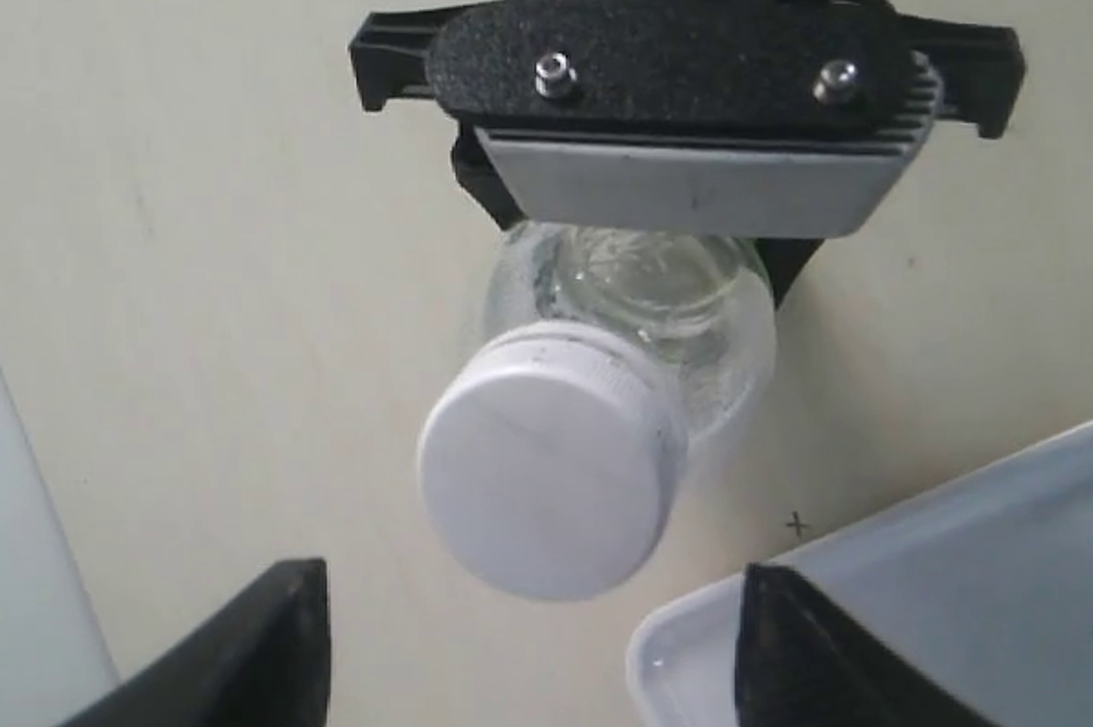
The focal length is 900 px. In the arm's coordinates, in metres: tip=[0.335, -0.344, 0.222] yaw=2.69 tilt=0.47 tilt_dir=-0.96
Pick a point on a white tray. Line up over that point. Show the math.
White tray: at (987, 577)
Spot straight below the gripper: (590, 586)
Offset right in the image: about 0.067 m
Offset up in the image: about -0.062 m
Image right, in the arm's axes = (cos(yaw), sin(yaw)) = (cos(2.69), sin(2.69)) = (-0.900, 0.436)
Image up, in the arm's axes = (-sin(yaw), cos(yaw)) = (-0.436, -0.900)
Move = offset right * image right + offset up * image up = 0.067 * (-0.900, 0.436) + (-0.062) * (-0.436, -0.900) = (-0.033, 0.085) m
Target = tip + move = (0.335, -0.344) + (-0.033, 0.085) = (0.302, -0.259) m
Length of the move = sqrt((-0.033)^2 + 0.085^2) = 0.091 m
Lined up before the move (within 0.02 m)? 0.091 >= 0.02, so no
